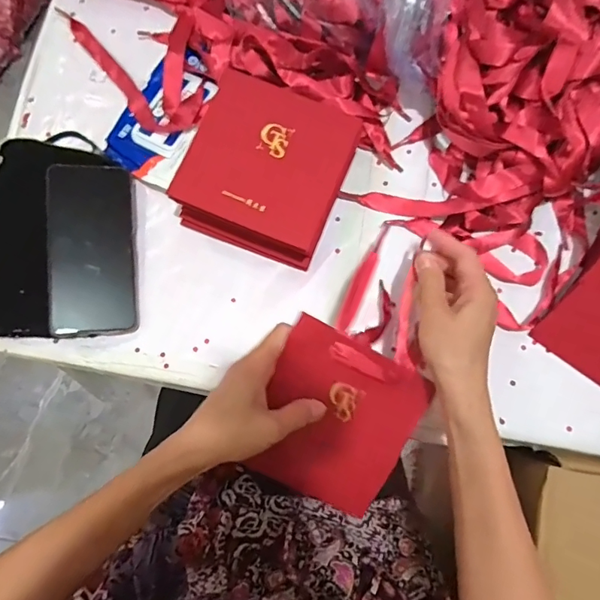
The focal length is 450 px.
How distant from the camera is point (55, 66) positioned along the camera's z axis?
510 millimetres

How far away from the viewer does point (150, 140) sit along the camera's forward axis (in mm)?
473

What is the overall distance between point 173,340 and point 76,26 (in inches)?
14.88

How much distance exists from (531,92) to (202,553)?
0.536 m

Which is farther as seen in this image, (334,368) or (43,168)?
(43,168)

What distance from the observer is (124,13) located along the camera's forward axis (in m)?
0.524

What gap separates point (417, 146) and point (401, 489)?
391 millimetres

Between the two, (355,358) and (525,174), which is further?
(525,174)

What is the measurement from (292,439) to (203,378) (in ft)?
0.365

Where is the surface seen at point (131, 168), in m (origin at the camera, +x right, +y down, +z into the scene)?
(-0.177, -0.137, 0.476)

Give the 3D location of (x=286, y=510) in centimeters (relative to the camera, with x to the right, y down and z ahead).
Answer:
(-1.4, 22.6, 48.8)

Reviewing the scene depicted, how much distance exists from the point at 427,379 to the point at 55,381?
3.927 feet

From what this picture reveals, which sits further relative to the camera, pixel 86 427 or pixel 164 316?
pixel 86 427

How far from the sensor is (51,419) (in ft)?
4.016

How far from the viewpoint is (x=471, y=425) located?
0.339m

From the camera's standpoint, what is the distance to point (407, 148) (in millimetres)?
483

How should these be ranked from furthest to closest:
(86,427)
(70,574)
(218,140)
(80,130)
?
(86,427) → (80,130) → (218,140) → (70,574)

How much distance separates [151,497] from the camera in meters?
0.327

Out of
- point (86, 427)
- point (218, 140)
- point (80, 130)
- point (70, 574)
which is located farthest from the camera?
point (86, 427)

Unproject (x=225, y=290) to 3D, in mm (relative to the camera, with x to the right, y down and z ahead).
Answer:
(-75, -10, 461)

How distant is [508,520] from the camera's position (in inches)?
12.69

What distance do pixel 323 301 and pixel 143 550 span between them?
0.962ft

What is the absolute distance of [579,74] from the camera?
0.423 metres
